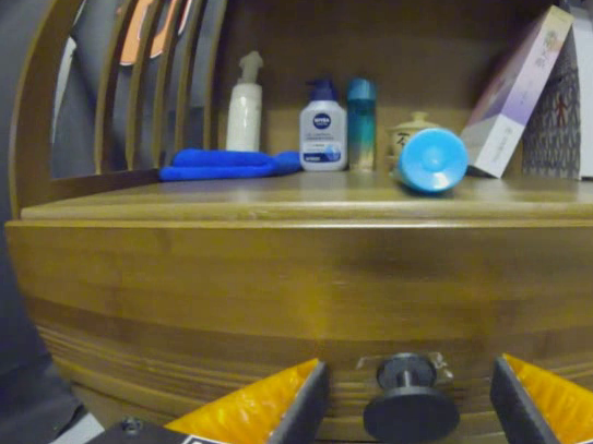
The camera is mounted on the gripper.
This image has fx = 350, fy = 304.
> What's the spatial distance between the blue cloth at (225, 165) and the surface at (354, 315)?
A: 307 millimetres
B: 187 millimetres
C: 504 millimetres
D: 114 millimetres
A: 307 millimetres
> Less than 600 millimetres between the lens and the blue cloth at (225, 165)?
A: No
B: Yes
B: Yes
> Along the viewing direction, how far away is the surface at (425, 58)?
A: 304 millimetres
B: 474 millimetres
B: 474 millimetres
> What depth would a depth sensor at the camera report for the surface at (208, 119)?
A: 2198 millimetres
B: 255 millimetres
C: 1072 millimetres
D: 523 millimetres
D: 523 millimetres
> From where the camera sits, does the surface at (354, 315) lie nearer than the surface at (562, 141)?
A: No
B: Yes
B: Yes
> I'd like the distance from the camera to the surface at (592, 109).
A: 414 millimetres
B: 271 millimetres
B: 271 millimetres
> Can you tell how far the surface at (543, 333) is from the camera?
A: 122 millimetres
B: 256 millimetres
A: 122 millimetres
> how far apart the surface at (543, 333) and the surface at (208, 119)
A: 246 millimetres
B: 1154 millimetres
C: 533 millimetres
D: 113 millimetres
C: 533 millimetres
